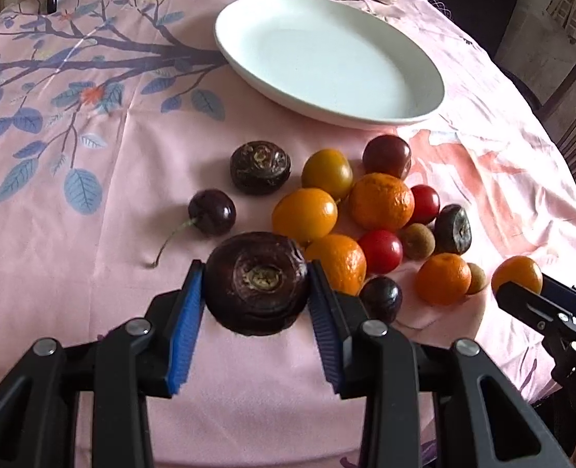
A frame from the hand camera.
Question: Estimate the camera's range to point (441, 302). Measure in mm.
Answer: 189 mm

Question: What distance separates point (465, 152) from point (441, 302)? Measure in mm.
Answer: 185 mm

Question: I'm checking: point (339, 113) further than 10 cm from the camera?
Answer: Yes

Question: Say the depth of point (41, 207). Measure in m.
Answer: 0.172 m

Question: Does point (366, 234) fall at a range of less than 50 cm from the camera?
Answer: Yes

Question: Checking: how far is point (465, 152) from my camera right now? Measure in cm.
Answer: 29.1 cm

